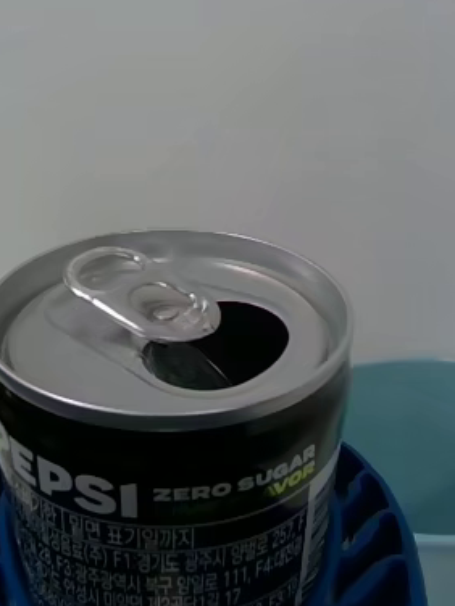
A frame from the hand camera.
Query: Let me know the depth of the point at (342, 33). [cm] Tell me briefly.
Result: Maybe 38.9 cm.
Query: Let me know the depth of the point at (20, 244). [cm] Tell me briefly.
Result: Maybe 66.9 cm.
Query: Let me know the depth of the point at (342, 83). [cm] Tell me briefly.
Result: Maybe 40.0 cm.
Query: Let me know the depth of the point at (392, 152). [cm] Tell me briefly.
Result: Maybe 39.7 cm.
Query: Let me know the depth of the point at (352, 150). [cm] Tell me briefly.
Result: Maybe 41.2 cm.
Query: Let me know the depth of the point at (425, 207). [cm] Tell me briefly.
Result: Maybe 39.8 cm.
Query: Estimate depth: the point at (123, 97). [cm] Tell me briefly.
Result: About 50.7 cm.
